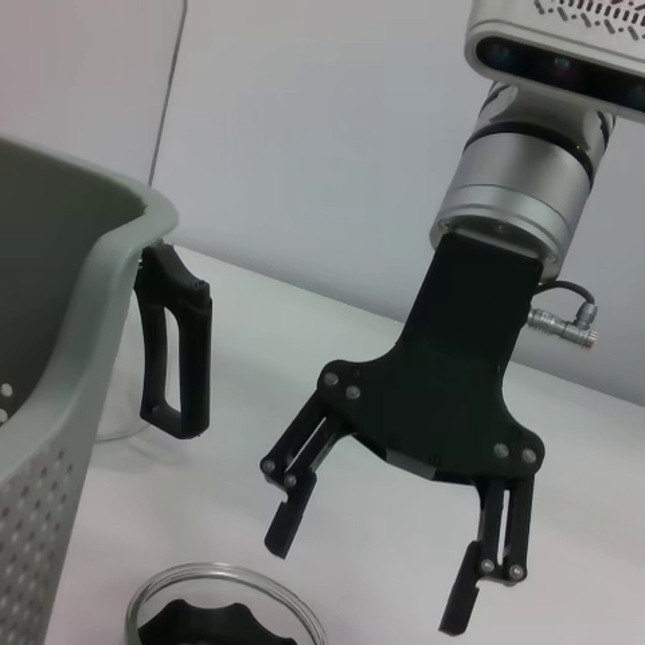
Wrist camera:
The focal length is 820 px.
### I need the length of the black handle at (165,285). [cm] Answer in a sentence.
The maximum extent of the black handle at (165,285) is roughly 10.9 cm.

